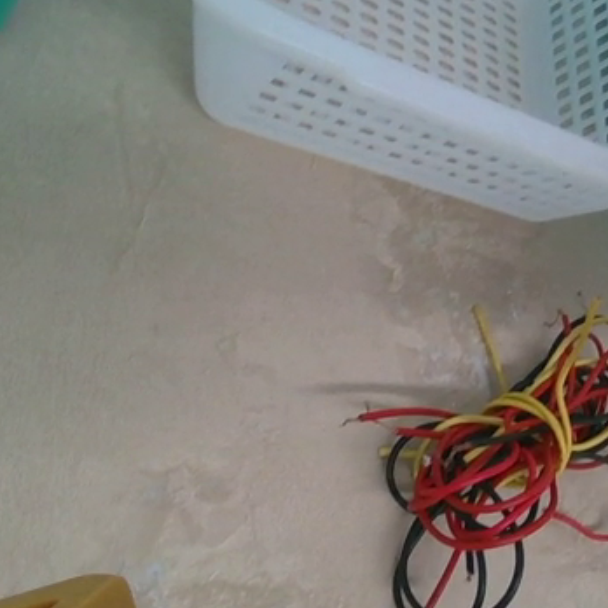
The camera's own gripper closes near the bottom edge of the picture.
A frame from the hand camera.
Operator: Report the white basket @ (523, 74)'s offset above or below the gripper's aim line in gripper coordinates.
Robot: up: 0.042 meters
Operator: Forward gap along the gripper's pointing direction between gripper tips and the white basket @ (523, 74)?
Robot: ~0.362 meters
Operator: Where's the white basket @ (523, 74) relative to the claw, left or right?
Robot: right
